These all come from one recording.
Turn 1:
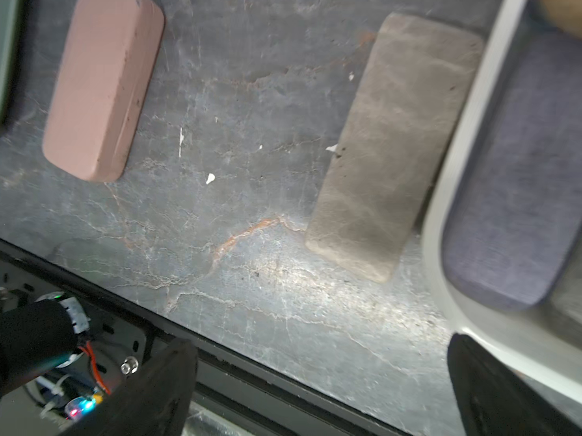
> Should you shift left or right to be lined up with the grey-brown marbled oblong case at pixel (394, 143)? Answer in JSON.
{"answer": "right"}
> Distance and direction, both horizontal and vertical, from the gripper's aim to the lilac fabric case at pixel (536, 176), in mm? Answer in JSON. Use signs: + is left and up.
{"left_mm": -118, "up_mm": 33}
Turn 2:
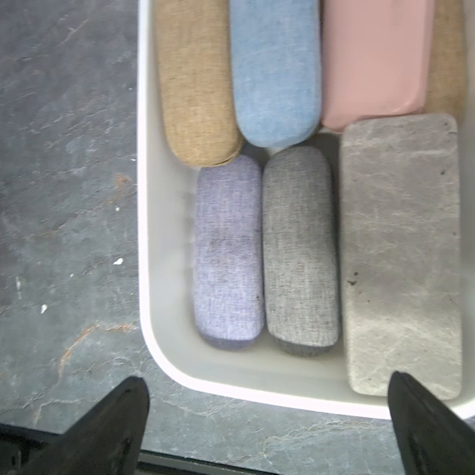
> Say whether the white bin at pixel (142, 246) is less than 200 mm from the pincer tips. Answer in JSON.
{"answer": true}
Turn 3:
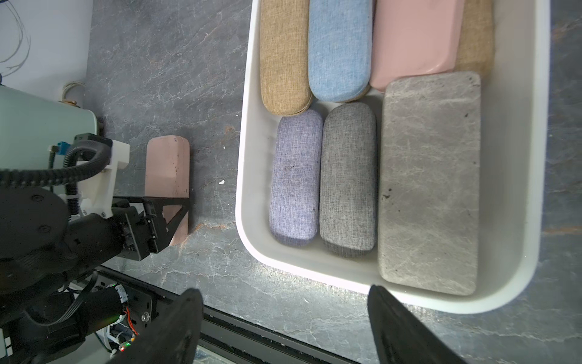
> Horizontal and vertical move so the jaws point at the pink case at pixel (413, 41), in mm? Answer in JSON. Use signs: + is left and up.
{"left_mm": -107, "up_mm": 110}
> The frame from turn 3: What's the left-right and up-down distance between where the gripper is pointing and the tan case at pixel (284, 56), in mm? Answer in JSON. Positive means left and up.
{"left_mm": 4, "up_mm": 103}
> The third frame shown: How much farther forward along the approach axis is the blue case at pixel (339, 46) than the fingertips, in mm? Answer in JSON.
{"answer_mm": 160}
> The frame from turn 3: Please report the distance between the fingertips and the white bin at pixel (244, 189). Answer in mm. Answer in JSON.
{"answer_mm": 155}
